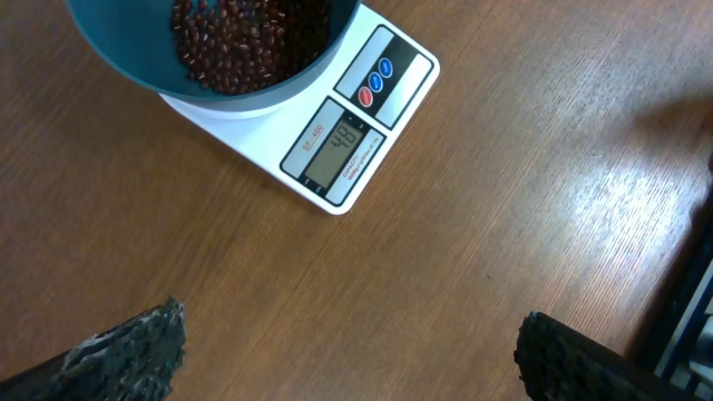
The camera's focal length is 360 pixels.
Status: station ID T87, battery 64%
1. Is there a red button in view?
Yes, there is.
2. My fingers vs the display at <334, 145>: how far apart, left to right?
0.017 m to the left.
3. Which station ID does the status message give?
T87
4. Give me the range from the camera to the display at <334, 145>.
0.278 m.
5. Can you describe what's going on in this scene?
A white digital scale sits on a brown wood-grain surface, with a blue-green bowl of dark brown beans that look like coffee beans on it. Two dark, rough-tipped gripper fingers reach in from the bottom edge. A bright patch of light reflects off the surface on the right, next to a dark object at the edge.
